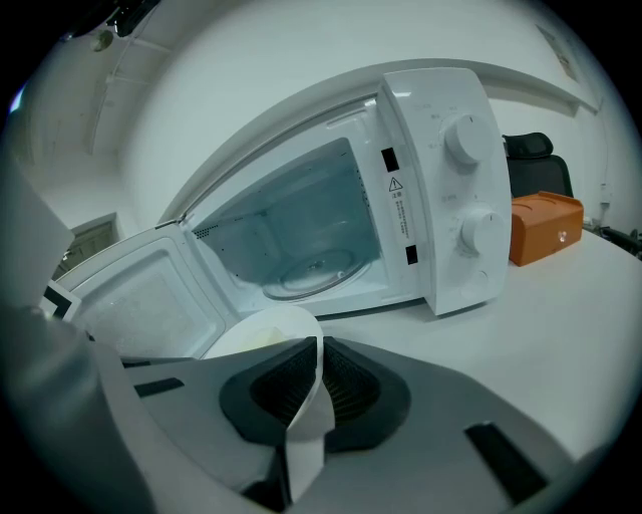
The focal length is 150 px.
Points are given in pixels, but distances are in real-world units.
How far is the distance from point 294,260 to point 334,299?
0.847ft

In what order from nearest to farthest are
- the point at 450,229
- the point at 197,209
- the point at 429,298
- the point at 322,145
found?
the point at 450,229 < the point at 322,145 < the point at 429,298 < the point at 197,209

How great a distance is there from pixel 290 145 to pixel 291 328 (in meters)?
0.189

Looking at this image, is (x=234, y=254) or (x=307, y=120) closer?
(x=307, y=120)

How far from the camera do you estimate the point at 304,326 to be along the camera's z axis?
0.137 metres

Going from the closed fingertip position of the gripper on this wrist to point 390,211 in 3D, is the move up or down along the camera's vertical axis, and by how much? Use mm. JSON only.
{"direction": "up", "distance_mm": 104}

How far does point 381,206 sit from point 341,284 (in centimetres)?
12.6

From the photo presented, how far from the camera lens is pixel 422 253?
0.468ft

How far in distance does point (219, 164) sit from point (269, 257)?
0.310 metres

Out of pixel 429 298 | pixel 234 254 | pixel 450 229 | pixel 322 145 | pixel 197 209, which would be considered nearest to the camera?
pixel 450 229

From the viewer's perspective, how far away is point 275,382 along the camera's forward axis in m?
0.060

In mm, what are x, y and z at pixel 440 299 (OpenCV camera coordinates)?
(130, 43, 136)

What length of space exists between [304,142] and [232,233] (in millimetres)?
277

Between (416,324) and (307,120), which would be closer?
(307,120)

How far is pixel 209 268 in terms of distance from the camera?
24.1cm

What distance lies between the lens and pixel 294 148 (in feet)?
0.446

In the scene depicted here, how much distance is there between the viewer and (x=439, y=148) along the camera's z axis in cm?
8.3

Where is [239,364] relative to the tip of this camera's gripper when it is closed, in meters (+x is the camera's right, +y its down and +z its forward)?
(-0.034, -0.001, -0.045)

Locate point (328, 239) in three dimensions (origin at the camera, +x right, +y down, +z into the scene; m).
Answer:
(0.023, -0.062, 0.447)

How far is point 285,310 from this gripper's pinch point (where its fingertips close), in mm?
61

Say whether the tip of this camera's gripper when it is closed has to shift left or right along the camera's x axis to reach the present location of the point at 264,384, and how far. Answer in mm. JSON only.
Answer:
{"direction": "left", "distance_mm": 18}

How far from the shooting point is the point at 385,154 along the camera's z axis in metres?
0.121

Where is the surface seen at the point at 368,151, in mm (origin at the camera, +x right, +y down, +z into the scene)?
(46, -105, 124)

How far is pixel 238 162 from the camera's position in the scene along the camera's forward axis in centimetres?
15.0

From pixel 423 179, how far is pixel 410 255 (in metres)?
0.085

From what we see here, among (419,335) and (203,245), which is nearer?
(419,335)

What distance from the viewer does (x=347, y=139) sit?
0.406 ft
